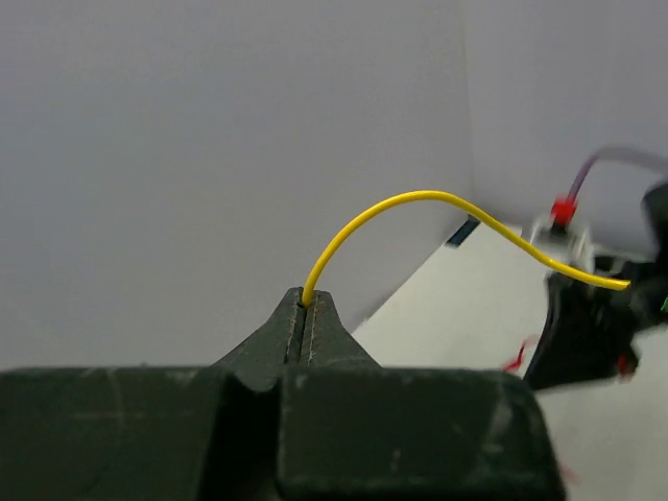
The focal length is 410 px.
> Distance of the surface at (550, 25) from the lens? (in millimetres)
670mm.
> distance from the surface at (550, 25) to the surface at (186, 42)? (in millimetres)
590mm.
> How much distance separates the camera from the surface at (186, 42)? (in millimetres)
440mm.
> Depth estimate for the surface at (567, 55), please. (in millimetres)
679mm.
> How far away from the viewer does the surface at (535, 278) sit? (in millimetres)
760mm.
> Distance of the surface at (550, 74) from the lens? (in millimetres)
711mm.
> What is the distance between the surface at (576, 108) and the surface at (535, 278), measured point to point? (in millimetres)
309mm.
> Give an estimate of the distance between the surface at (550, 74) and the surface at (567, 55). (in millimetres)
38mm.
